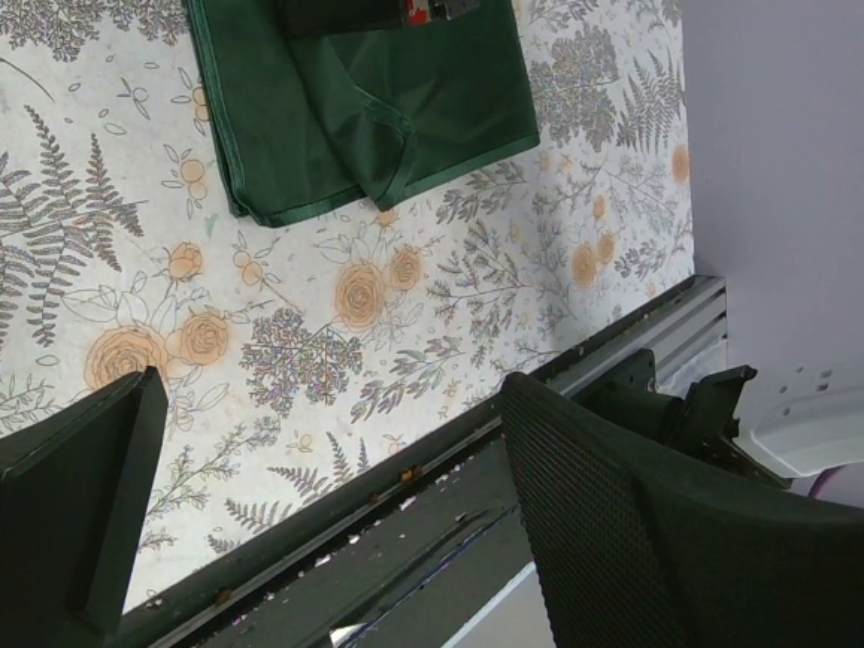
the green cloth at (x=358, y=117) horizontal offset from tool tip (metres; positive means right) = +0.014
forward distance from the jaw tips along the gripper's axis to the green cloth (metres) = 0.225
